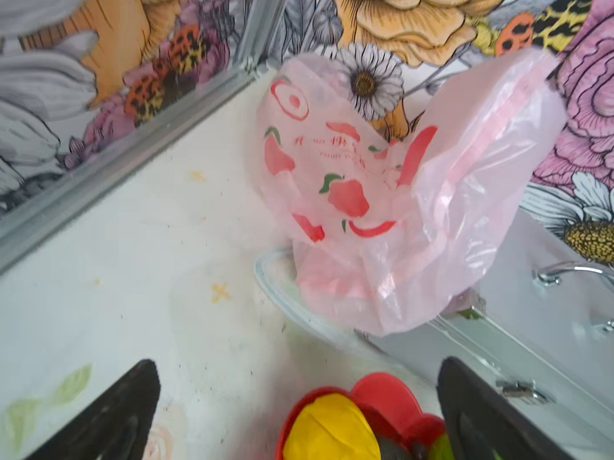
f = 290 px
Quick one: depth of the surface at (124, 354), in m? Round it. 0.25 m
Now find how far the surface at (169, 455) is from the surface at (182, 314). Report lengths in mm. 104 mm
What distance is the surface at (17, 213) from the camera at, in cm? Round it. 26 cm
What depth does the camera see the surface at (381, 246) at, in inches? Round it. 8 in
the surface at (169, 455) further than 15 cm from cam yes
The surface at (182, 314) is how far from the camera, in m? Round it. 0.28 m
